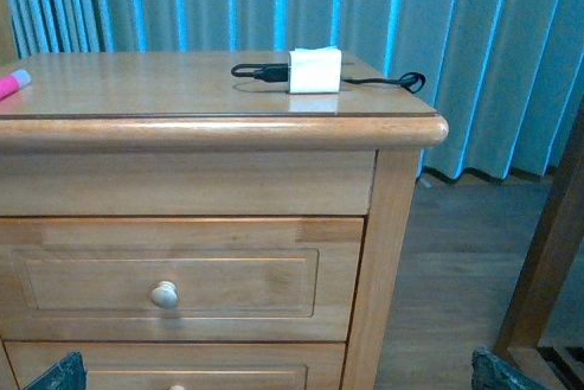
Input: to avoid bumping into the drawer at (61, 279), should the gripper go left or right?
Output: right
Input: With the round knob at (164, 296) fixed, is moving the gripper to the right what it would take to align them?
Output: no
